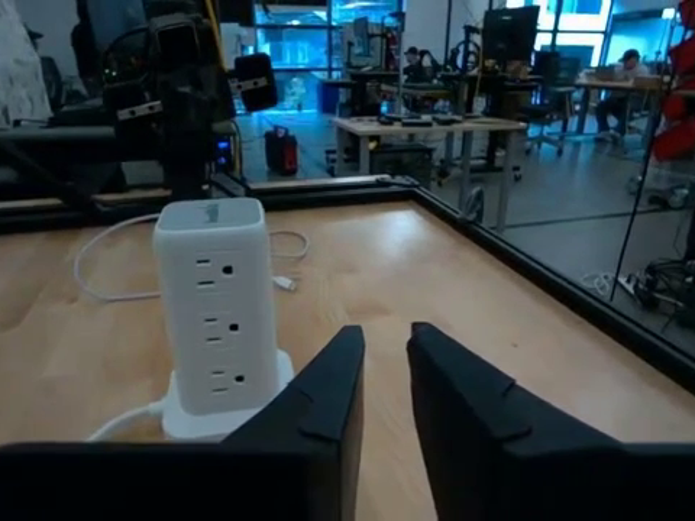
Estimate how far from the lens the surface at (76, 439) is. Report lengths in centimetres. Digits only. 29.8
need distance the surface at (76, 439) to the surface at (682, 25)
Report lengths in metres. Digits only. 4.406
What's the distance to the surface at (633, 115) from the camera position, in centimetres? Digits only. 485.1
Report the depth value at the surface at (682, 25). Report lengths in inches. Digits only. 132.5
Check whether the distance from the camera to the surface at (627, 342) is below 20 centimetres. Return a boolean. False
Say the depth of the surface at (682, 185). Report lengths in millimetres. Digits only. 3746
